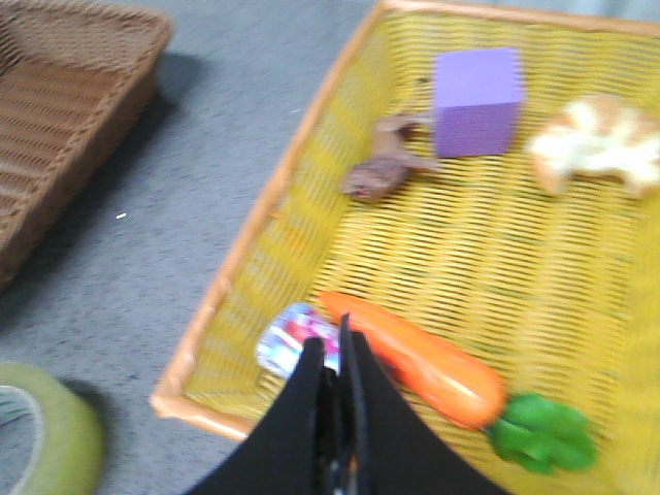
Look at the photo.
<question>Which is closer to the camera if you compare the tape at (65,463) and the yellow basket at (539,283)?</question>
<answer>I'd say the tape.</answer>
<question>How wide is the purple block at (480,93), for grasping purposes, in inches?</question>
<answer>Just about 2.5in.</answer>
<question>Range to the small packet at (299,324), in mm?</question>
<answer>About 305mm from the camera.</answer>
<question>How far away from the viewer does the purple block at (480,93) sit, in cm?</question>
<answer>It's roughly 38.5cm from the lens.</answer>
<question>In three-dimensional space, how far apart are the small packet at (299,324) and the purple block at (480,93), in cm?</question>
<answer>Best guess: 22.2cm.</answer>
